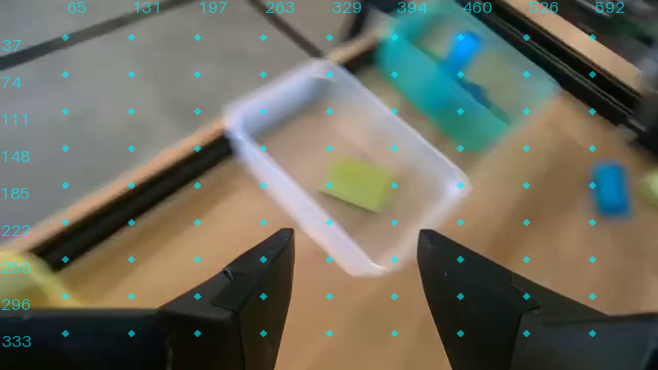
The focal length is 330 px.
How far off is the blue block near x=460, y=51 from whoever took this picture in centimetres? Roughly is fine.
approx. 40 centimetres
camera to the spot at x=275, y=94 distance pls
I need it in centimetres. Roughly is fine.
approx. 31 centimetres
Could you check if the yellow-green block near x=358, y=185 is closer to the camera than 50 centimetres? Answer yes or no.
yes
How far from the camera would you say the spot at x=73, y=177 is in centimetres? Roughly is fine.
approx. 111 centimetres
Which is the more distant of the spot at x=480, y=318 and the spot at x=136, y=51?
the spot at x=136, y=51
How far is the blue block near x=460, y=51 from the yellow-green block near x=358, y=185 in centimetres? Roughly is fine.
approx. 22 centimetres
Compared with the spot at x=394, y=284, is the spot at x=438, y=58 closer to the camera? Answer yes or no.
no
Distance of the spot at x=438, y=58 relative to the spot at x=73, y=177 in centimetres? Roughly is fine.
approx. 121 centimetres
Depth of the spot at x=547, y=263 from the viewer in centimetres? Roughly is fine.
approx. 35 centimetres
